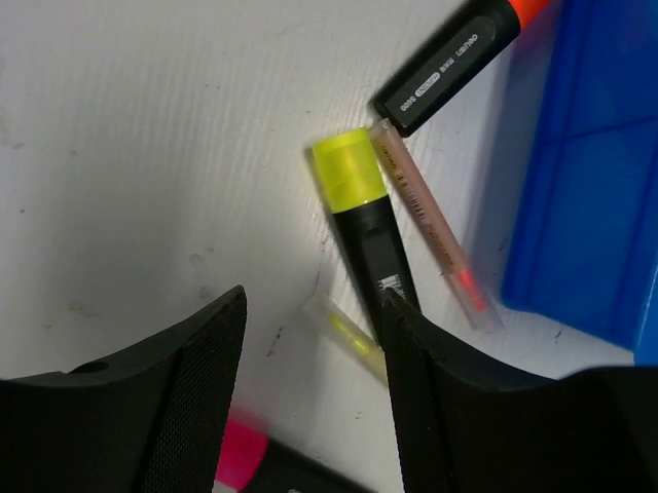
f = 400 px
The depth of the surface at x=342, y=72 is nineteen centimetres.
The surface at x=380, y=25 has a depth from the camera of nineteen centimetres.
The range from the camera to the surface at x=182, y=192 is eighteen centimetres.
From the viewpoint of this photo, the surface at x=258, y=21 is eighteen centimetres away.
From the surface at x=342, y=72 to the surface at x=30, y=49 it is thirteen centimetres.
For the surface at x=308, y=455 versus the surface at x=30, y=49, closer to the camera is the surface at x=30, y=49.
The surface at x=99, y=287 has a depth from the camera of eighteen centimetres.
